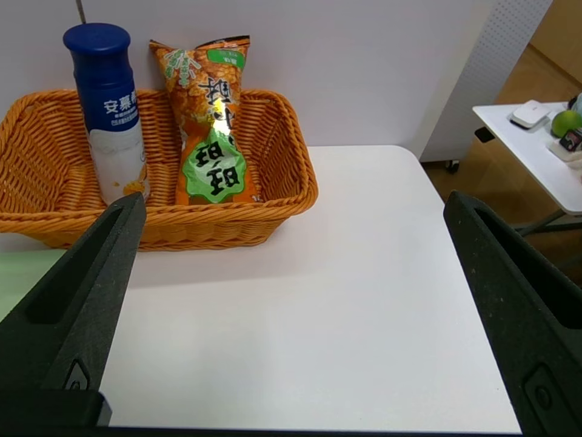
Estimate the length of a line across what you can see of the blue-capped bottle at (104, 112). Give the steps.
Actual size ~ 4.5 cm
Edges: (84, 117), (137, 104)
Apparent size = sqrt((137 - 84)**2 + (117 - 104)**2) = 55 px
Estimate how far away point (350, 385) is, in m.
0.323
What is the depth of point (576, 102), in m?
1.026
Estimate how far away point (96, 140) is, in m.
0.346
